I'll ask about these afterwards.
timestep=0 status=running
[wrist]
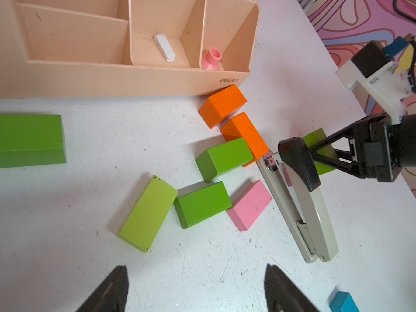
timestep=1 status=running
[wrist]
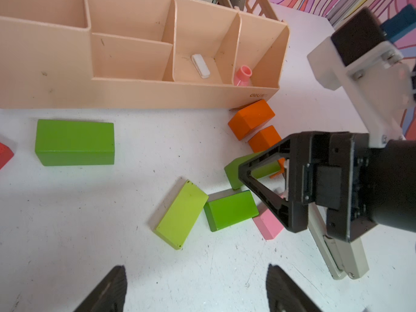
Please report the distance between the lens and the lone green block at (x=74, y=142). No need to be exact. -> About 0.17 m from the camera.
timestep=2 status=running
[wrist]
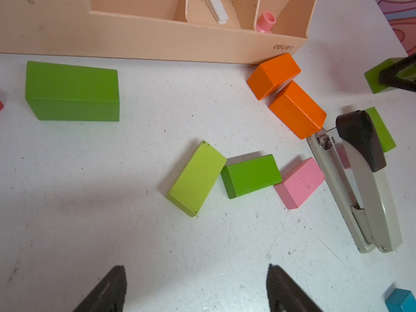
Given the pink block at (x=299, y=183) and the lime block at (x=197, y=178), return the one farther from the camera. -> The pink block, by depth.
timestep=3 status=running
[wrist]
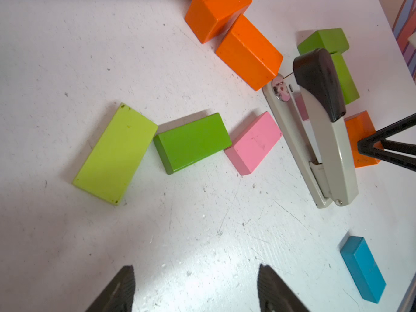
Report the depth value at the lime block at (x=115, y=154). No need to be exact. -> It's about 0.13 m away.
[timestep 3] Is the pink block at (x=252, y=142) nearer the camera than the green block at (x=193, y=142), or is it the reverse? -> That's the green block.
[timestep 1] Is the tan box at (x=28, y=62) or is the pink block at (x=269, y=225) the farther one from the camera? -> The pink block sits farther back.
